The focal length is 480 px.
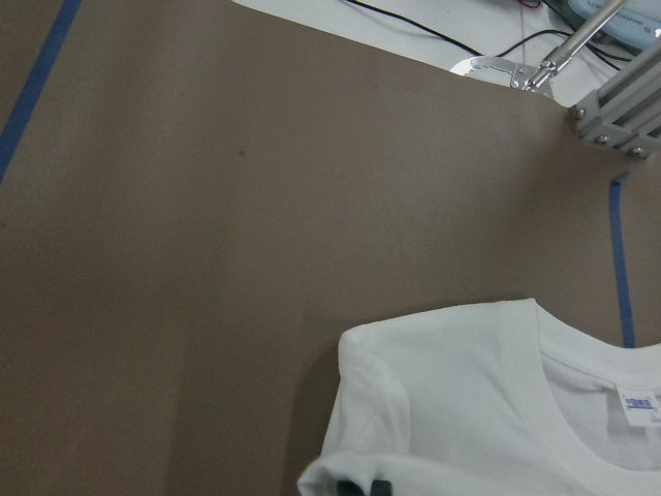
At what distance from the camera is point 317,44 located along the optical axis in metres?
0.34

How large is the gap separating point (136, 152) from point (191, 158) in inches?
1.19

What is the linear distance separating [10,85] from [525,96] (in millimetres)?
352

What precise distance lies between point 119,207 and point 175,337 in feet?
0.26

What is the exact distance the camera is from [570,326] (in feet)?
1.03

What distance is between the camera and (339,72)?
1.104ft

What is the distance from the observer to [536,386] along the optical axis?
28.3 cm

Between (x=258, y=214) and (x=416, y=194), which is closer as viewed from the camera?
(x=258, y=214)

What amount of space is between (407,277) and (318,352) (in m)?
0.07

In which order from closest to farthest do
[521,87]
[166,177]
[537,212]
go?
1. [166,177]
2. [537,212]
3. [521,87]

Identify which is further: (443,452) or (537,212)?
(537,212)

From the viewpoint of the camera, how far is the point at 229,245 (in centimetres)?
27.0

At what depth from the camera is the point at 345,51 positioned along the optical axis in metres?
0.34

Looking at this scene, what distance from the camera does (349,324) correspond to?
274 millimetres

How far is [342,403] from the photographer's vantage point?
0.25 meters

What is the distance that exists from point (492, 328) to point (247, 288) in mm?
147

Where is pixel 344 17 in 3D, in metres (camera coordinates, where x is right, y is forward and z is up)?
(0.014, 0.504, 0.246)

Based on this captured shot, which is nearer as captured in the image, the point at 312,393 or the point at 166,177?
the point at 312,393

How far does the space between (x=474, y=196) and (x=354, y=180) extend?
0.285 ft

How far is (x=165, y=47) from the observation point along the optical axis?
0.999 feet

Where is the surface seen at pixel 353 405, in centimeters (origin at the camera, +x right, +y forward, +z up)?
(1.2, 24.5, -7.9)

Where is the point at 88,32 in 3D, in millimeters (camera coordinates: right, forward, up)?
(-148, 293, 134)

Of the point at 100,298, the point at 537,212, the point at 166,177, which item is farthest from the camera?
the point at 537,212
